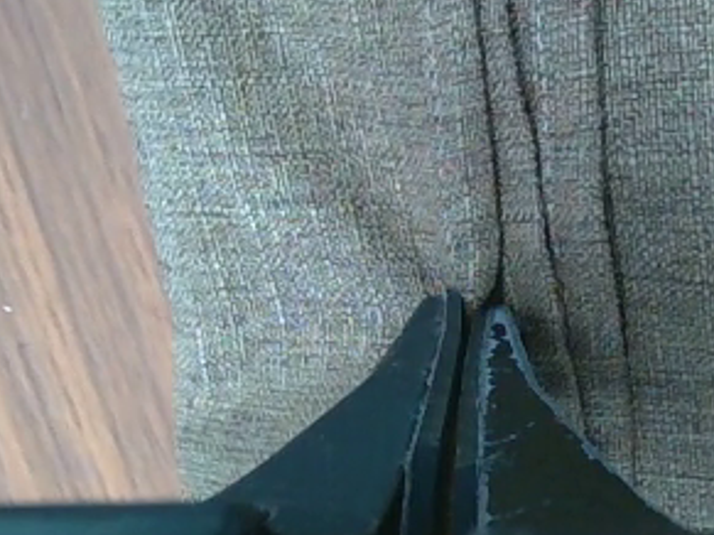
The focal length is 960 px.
### Please compare point 435,55 and point 121,413 and say which is nearer to the camera.
1. point 121,413 2. point 435,55
2

### Tell me how far into the scene point 702,42 sits, measured from the camera.
1. 1.9 cm 2. 6.4 cm 3. 3.5 cm 4. 11.7 cm
4

### Point 469,126 is it farther from camera than point 74,187?
1. No 2. Yes
1

### Compute the depth of point 651,501 in camera coordinates.
1. 26.6 cm 2. 14.2 cm
2

### Guess how far point 651,283 is from the lens.
1. 22.3 cm 2. 13.1 cm
2

### Can you measure point 121,413 to point 651,501?
1. 5.0 cm 2. 10.0 cm
2

